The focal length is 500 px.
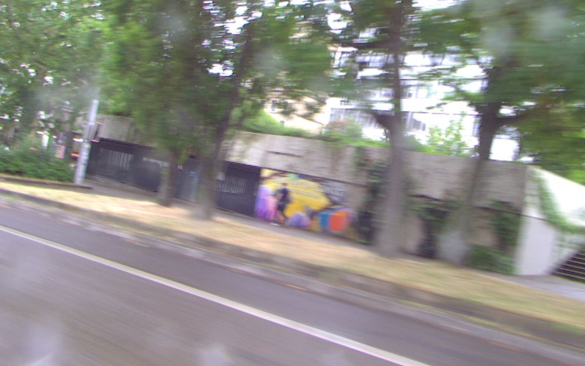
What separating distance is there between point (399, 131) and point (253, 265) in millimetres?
3727

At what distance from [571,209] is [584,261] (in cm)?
182

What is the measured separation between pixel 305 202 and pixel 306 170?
1330 millimetres

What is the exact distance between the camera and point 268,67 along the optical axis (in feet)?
28.9

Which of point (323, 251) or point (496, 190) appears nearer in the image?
point (323, 251)

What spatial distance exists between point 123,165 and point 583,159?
98.8 ft

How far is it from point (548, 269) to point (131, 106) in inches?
556

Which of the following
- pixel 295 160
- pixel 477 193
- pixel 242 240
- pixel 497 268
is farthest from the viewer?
pixel 295 160

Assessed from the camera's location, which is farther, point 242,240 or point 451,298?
point 242,240

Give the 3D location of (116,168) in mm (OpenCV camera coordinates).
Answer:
(-12416, -983, 35758)

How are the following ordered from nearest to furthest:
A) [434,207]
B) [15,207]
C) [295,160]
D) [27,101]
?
[15,207], [434,207], [295,160], [27,101]

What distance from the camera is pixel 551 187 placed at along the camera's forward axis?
16.1m

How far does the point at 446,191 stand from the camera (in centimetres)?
1693

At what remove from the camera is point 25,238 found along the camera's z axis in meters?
9.09

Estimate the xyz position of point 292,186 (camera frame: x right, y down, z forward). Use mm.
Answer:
(-1, 139, 21756)

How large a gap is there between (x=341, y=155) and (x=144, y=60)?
9.06m

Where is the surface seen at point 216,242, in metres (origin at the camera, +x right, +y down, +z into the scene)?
(-1.52, 1.14, 10.02)

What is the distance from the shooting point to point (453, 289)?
7770 millimetres

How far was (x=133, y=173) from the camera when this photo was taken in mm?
33790

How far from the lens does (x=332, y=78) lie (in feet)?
31.0

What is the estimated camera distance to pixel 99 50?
20811 millimetres

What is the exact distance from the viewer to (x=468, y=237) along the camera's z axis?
32.2 feet

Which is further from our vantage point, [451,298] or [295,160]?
[295,160]
